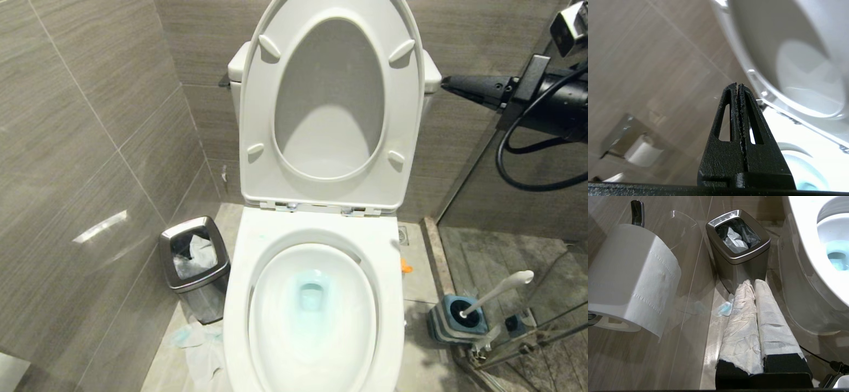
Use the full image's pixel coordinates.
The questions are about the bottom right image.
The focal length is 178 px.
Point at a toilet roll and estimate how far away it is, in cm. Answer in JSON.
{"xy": [629, 274], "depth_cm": 17.2}
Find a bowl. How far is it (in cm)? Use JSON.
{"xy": [806, 250], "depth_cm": 42.2}
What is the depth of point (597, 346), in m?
0.23
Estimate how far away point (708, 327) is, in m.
0.78
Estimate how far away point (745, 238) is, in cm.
73.2
